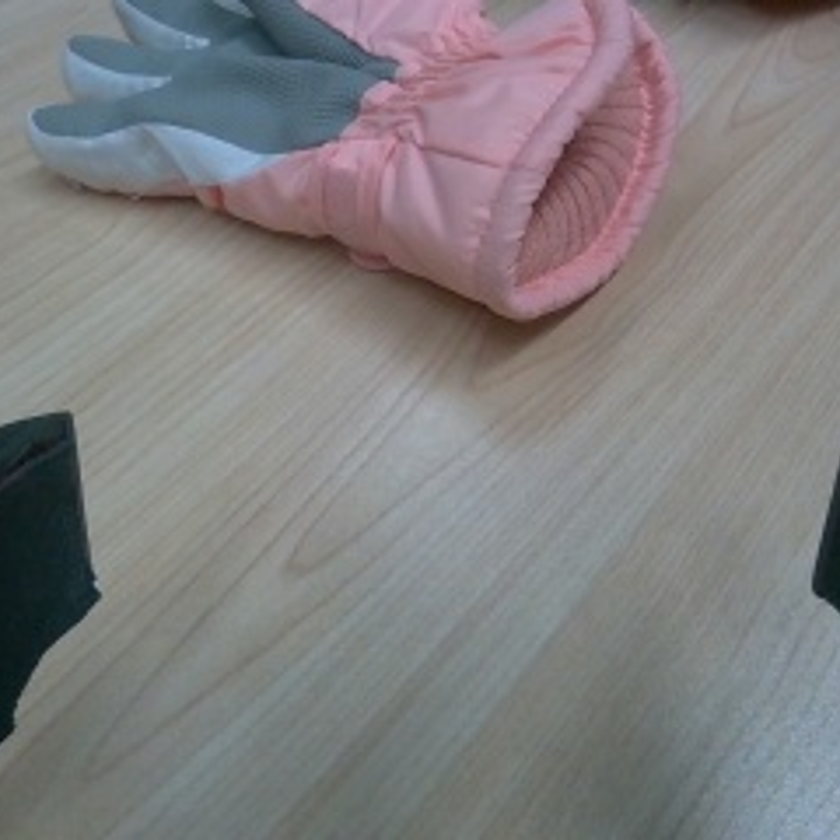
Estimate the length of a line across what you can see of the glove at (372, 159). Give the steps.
Real size ≈ 19.0 cm
Endpoints: (43, 159), (666, 159)
Size in the image = 666 - 43 = 623 px
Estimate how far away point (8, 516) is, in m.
0.075
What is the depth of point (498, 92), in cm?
17.0
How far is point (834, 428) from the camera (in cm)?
15.8
